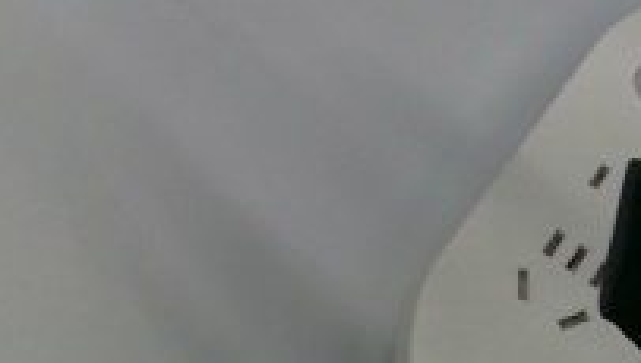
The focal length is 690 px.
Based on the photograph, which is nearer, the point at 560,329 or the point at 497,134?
the point at 560,329

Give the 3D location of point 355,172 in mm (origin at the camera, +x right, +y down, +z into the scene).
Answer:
(10, -3, 228)

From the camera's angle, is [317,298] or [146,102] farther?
[146,102]

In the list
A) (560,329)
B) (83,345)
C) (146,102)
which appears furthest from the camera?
(146,102)

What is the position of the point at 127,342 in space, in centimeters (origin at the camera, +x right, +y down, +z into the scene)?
(-5.8, 4.9, 20.5)

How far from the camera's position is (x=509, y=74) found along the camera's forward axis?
24.4 centimetres

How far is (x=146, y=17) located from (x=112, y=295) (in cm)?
10.4

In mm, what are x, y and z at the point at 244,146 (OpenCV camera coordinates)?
(-26, -12, 230)

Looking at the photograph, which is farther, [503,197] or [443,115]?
[443,115]

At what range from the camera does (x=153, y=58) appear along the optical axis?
241 millimetres

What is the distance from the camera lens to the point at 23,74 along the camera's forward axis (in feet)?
0.78

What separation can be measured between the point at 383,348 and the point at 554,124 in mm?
80

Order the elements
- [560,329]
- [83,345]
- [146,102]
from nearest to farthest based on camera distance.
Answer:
1. [560,329]
2. [83,345]
3. [146,102]

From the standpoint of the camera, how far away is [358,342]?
209 mm

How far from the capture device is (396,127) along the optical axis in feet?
0.77

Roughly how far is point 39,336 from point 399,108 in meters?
0.14

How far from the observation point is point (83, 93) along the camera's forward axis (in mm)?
235

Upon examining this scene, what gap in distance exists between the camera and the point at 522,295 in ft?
0.61

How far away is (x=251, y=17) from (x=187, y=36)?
2.4cm

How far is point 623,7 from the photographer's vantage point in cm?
25.6

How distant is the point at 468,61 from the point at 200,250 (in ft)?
0.37

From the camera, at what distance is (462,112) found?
23.8 cm

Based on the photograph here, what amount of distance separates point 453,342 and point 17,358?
12.6 cm
